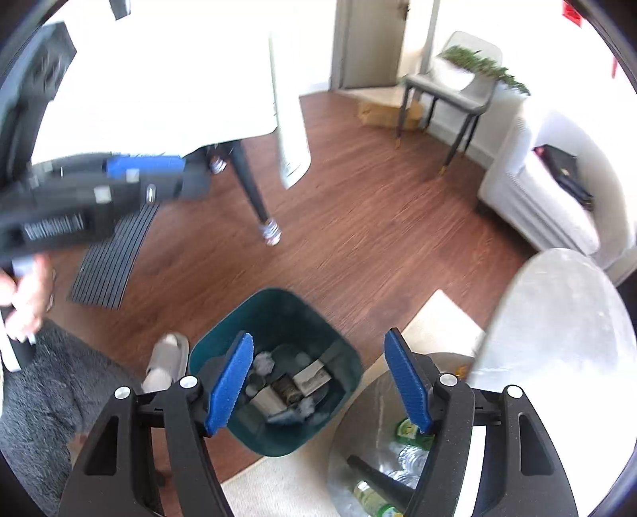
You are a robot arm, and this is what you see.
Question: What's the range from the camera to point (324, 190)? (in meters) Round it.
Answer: The camera is 0.95 m from point (324, 190).

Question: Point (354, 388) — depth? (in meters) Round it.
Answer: Around 0.32 m.

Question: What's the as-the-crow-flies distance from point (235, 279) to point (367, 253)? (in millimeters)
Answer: Just about 430 mm.

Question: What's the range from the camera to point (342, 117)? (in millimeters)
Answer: 1385 mm.

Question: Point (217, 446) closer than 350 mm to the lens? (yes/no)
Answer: no

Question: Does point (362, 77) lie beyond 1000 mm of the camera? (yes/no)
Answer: yes

